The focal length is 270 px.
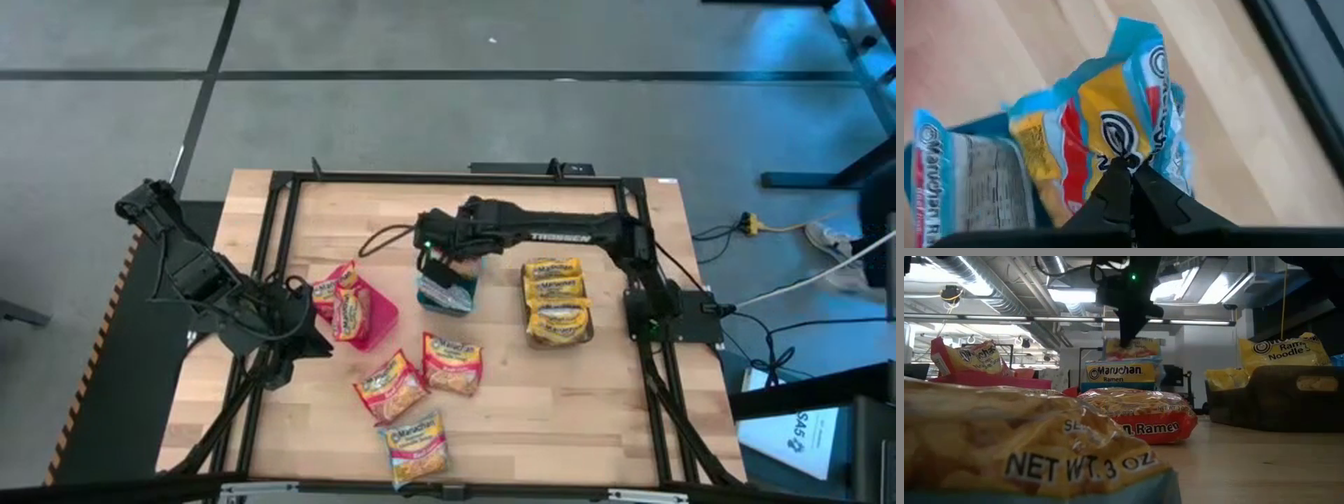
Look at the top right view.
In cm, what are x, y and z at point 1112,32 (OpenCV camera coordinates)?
(-1.2, -9.4, 28.4)

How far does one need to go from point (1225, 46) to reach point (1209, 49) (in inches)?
0.81

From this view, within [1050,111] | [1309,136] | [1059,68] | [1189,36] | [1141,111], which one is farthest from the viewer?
[1309,136]

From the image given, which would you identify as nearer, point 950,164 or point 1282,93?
point 950,164

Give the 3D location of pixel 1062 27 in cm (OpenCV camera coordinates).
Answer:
(-6.1, -9.6, 27.0)

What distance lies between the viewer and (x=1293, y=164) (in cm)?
33.4

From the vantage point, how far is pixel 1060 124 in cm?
12.4

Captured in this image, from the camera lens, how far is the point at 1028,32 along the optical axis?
0.854ft

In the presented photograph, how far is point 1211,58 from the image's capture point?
315 millimetres

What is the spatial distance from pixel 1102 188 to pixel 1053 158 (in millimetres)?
59

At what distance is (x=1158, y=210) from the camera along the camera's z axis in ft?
0.225

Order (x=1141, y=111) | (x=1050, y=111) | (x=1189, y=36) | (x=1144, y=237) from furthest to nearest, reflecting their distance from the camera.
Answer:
(x=1189, y=36) → (x=1050, y=111) → (x=1141, y=111) → (x=1144, y=237)

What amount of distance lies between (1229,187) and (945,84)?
30.4cm

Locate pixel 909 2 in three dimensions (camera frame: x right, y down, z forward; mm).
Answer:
(-191, -108, 233)

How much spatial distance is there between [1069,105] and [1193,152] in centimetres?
20.7

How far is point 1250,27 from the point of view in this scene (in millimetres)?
334

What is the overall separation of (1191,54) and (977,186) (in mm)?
250

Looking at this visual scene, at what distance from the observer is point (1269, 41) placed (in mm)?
332

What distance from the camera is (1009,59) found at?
253 mm

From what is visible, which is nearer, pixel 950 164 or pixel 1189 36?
pixel 950 164

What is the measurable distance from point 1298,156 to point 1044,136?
32.3 centimetres

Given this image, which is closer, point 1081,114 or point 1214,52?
point 1081,114

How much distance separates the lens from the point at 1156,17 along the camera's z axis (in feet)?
0.984
